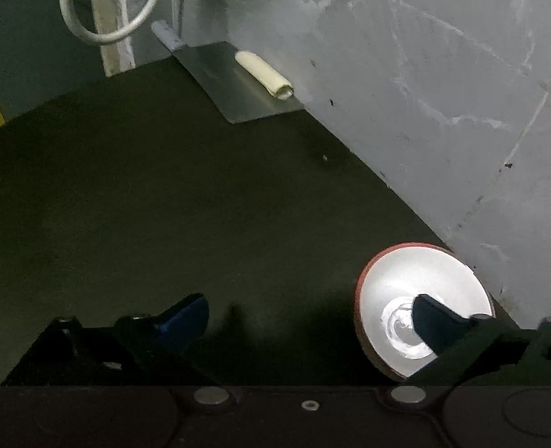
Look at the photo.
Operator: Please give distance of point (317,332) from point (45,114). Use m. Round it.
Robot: Roughly 0.37 metres.
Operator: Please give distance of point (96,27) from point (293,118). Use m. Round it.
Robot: Roughly 0.50 metres.
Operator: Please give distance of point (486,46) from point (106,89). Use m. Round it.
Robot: Roughly 0.38 metres.
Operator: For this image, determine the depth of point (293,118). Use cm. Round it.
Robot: Roughly 32 centimetres.
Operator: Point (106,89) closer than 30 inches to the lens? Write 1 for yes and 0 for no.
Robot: 1
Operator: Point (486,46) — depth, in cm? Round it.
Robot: Roughly 15 centimetres.
